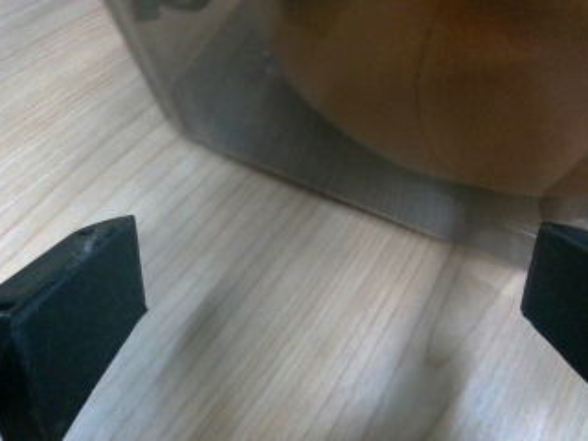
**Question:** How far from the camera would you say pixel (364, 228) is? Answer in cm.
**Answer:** 13 cm

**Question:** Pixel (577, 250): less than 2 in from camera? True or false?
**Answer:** False

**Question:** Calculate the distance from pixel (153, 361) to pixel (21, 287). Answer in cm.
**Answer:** 6 cm

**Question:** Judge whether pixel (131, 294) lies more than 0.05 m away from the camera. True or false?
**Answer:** True

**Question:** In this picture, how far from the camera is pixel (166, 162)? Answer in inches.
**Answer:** 5 in

